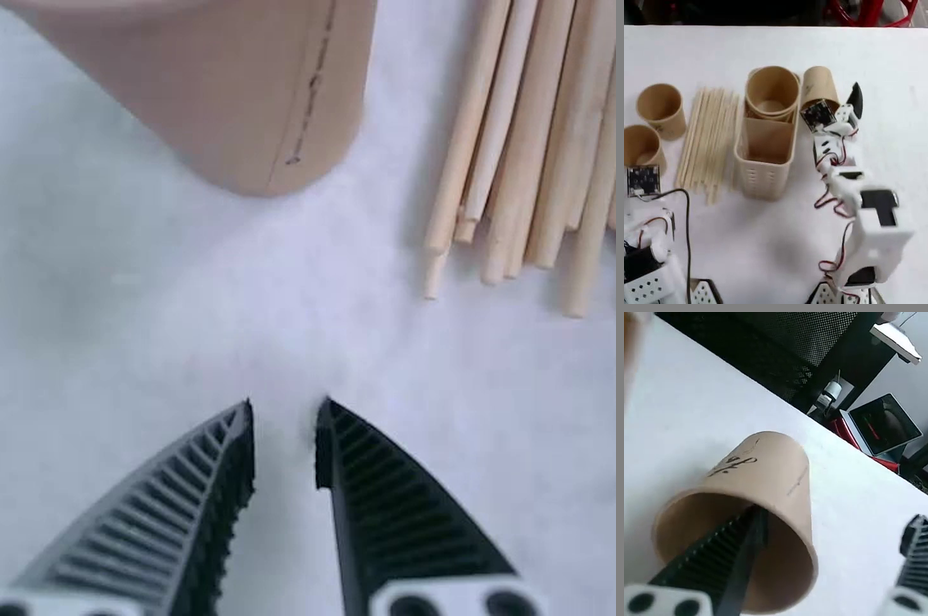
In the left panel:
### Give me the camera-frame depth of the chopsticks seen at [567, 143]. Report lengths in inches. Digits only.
5.5

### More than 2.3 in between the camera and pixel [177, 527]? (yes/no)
yes

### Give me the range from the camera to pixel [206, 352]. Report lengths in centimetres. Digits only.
15.4

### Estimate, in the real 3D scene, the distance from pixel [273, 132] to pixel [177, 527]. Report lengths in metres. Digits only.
0.078

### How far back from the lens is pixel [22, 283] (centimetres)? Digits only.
16.4

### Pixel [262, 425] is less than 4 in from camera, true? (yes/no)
no

